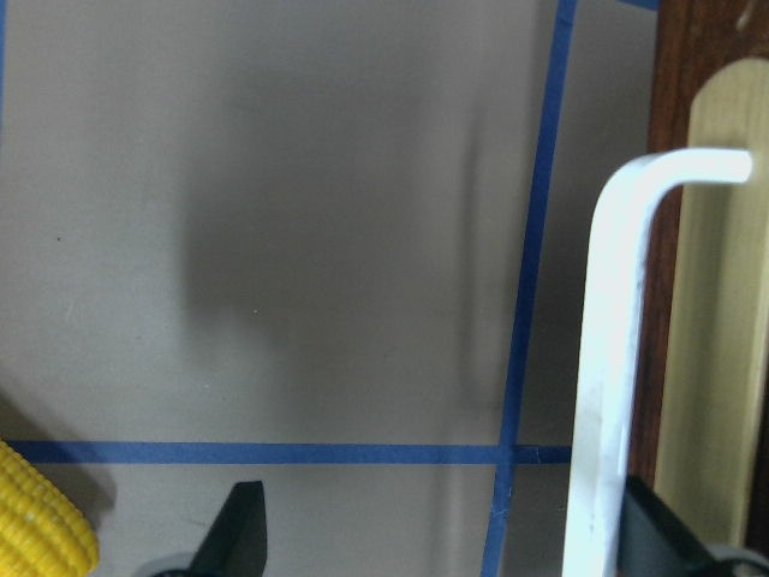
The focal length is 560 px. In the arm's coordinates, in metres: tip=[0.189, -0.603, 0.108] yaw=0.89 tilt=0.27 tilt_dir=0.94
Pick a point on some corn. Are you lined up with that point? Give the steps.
Corn: at (46, 535)
Going straight down, the gripper lands at: (353, 388)
Offset right in the image: about -0.125 m
Offset up in the image: about -0.037 m
Image right, in the arm's axes = (cos(yaw), sin(yaw)) = (cos(0.89), sin(0.89)) = (0.629, 0.777)
Image up, in the arm's axes = (-sin(yaw), cos(yaw)) = (-0.777, 0.629)
Move = offset right * image right + offset up * image up = -0.125 * (0.629, 0.777) + (-0.037) * (-0.777, 0.629) = (-0.050, -0.120) m
New position = tip + move = (0.189, -0.603) + (-0.050, -0.120) = (0.139, -0.723) m
Distance to move = sqrt((-0.050)^2 + (-0.120)^2) = 0.130 m
Lined up (within 0.02 m)? 0.130 >= 0.02, so no
